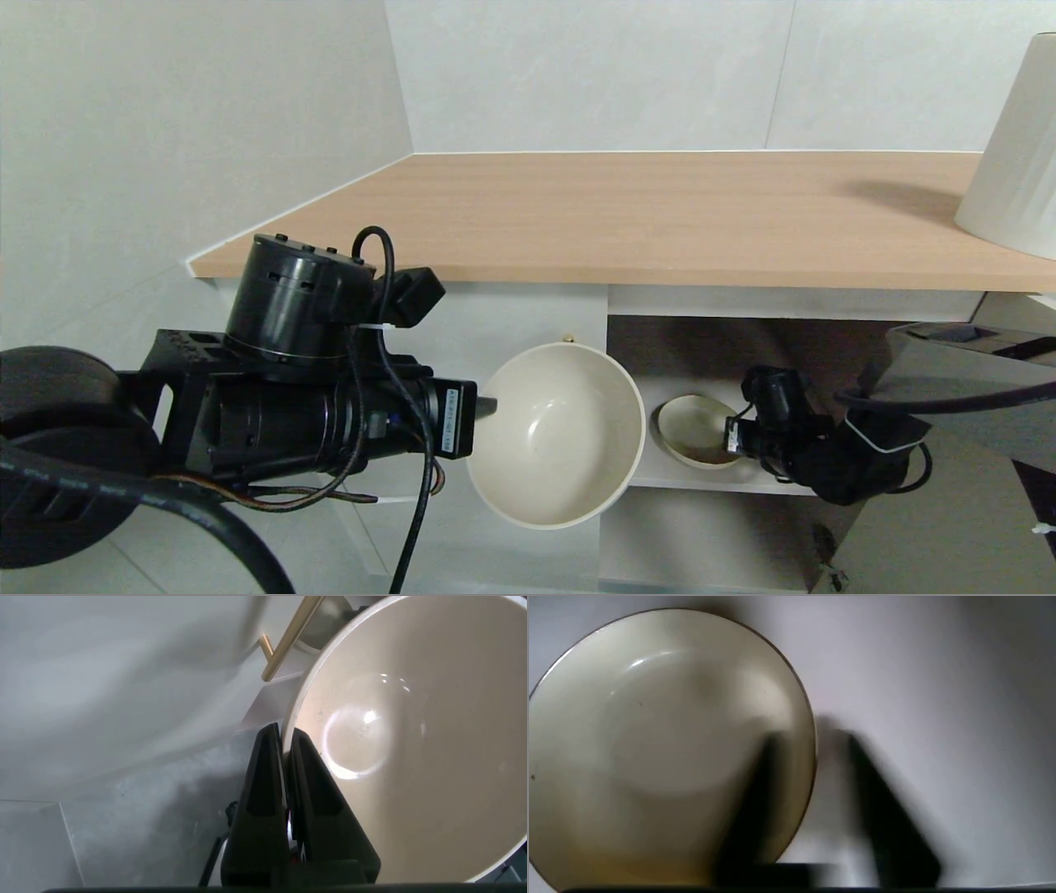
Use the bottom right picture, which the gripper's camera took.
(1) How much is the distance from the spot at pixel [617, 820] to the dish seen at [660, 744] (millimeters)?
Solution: About 53 millimeters
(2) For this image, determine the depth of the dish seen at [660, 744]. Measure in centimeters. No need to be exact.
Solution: About 17 centimeters
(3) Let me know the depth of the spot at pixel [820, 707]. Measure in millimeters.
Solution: About 179 millimeters
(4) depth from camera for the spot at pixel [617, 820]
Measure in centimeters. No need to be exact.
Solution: About 17 centimeters
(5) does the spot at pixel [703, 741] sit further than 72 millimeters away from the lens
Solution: Yes
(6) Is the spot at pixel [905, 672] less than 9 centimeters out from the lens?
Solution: No
